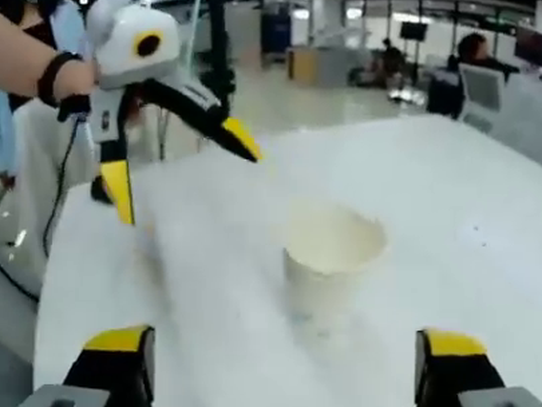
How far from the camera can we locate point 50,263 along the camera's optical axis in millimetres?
318

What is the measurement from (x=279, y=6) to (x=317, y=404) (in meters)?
6.09

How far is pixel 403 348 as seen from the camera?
0.722 feet

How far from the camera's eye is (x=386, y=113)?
3667mm

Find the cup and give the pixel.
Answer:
[332, 256]

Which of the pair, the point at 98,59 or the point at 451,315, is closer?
the point at 98,59

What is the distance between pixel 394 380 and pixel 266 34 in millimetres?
5977

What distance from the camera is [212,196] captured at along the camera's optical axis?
0.46 metres

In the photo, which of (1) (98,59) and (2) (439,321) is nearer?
(1) (98,59)

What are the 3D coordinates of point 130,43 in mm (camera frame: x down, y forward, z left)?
(-131, 187, 117)

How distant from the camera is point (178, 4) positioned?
443.6cm

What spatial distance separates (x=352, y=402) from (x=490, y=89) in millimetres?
2090

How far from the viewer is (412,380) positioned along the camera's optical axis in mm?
191

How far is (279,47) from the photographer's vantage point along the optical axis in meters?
5.12

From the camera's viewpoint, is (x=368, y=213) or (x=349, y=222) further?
(x=368, y=213)

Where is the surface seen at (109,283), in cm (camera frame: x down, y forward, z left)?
(9.6, 29.6, 19.8)

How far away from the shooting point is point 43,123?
736mm

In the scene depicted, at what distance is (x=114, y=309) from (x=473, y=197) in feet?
1.93
